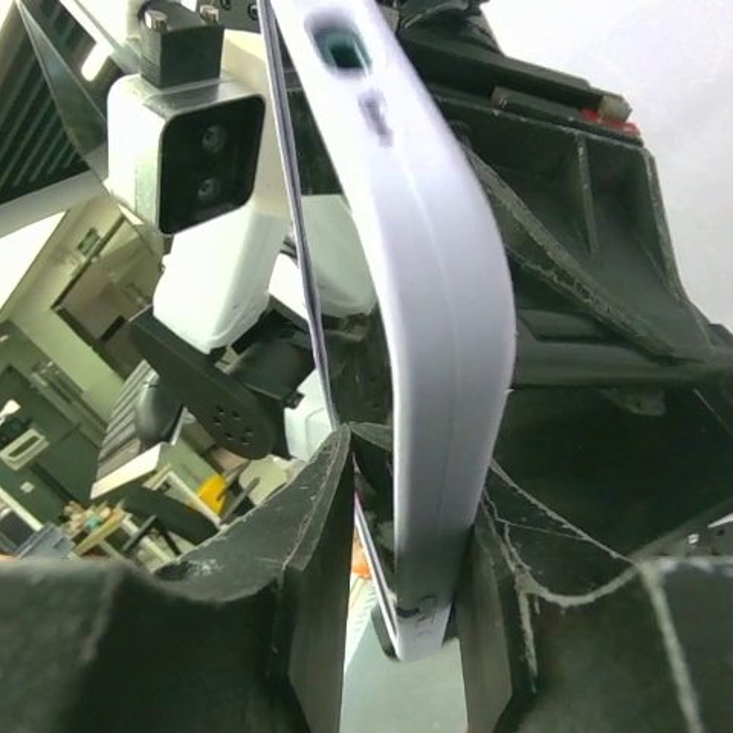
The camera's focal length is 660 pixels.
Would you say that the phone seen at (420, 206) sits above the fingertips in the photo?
yes
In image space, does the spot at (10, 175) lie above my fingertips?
yes
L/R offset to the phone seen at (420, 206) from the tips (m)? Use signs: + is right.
0.003
